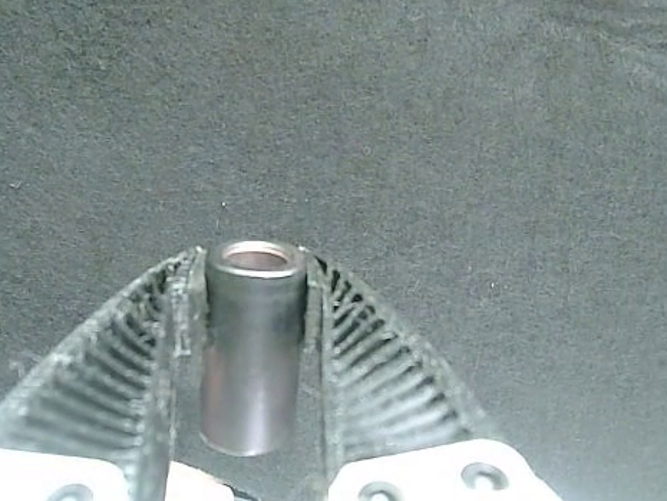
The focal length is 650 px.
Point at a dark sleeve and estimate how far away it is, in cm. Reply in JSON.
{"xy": [250, 359], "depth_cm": 12.2}
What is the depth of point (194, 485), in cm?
23.1
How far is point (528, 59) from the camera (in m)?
0.253
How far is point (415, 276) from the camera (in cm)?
24.8
